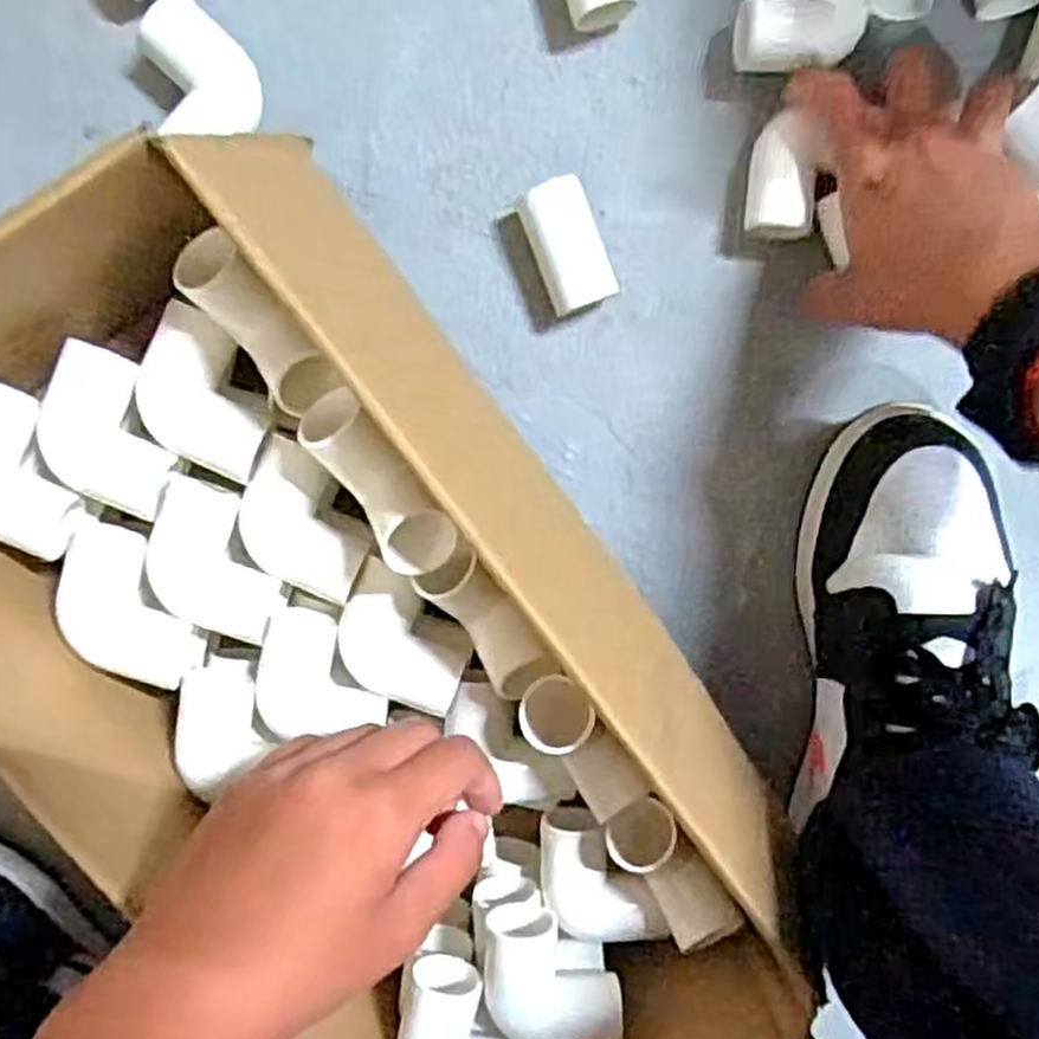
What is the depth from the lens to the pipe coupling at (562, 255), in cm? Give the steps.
Opposite edges: (543, 181), (589, 308)
Physical span parallel to the image plane ≈ 5.9 cm
Span in pixels = √((589 - 543)² + (308 - 181)²) = 135 px
Focal length ≈ 930 px
Distance = focal length × physical span / span in pixels = 930 × 5.9 / 135 = 40.6 cm
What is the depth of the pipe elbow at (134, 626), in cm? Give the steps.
Opposite edges: (76, 528), (177, 688)
Physical span parallel to the image plane ≈ 7.9 cm
Span in pixels = √((177 - 76)² + (688 - 528)²) = 189 px
Distance = focal length × physical span / span in pixels = 930 × 7.9 / 189 = 38.9 cm
